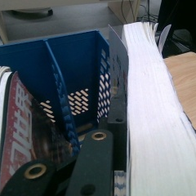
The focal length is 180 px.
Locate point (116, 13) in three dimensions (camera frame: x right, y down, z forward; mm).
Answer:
(216, -973, 2023)

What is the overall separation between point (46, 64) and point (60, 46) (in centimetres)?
3.6

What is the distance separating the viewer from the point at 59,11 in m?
1.996

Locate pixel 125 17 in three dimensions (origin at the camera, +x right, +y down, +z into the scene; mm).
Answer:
(285, -829, 1799)

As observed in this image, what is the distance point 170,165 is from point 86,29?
192.5 centimetres

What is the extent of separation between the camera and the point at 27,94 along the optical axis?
10.61 inches

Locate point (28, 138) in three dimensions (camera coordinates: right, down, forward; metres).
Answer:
(-0.085, 0.050, 0.234)

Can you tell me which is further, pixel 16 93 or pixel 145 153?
pixel 16 93

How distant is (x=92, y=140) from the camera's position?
0.071 meters

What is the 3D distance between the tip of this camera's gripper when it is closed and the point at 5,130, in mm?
144

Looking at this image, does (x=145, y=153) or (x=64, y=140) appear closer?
(x=145, y=153)

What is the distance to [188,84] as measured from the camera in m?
0.603

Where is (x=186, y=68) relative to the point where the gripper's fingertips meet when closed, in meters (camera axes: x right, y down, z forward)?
(0.322, -0.122, 0.543)

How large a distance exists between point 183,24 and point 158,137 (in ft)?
6.136

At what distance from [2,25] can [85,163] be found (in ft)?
5.942

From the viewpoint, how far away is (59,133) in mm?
379

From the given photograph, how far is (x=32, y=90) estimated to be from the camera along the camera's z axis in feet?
1.070

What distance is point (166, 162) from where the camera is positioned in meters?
0.061

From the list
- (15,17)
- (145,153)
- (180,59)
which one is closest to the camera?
(145,153)

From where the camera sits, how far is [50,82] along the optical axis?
329 mm

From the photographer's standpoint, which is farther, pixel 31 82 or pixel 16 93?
pixel 31 82

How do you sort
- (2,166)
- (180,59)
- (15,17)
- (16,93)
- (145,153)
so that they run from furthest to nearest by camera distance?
(15,17) → (180,59) → (16,93) → (2,166) → (145,153)

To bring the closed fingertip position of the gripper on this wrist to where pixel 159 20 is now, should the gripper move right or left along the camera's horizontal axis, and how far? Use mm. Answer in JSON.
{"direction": "right", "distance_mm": 552}

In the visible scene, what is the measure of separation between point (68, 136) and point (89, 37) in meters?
0.228

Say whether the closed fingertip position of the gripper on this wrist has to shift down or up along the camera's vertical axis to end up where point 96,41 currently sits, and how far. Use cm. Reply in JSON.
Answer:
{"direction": "up", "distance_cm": 10.2}

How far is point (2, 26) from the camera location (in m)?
1.569

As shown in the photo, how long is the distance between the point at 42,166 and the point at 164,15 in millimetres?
1750
